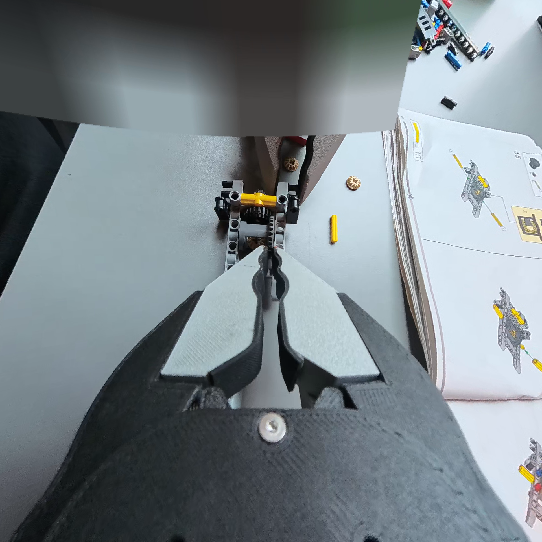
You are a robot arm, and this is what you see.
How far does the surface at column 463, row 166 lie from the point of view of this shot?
The surface at column 463, row 166 sits about 23 centimeters away.
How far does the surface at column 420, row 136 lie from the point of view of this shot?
The surface at column 420, row 136 sits about 22 centimeters away.
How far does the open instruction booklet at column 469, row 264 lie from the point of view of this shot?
The open instruction booklet at column 469, row 264 sits about 19 centimeters away.
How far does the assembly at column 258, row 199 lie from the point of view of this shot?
The assembly at column 258, row 199 sits about 15 centimeters away.
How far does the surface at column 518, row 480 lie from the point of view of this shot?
The surface at column 518, row 480 sits about 16 centimeters away.
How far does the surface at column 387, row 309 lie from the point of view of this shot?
The surface at column 387, row 309 sits about 18 centimeters away.
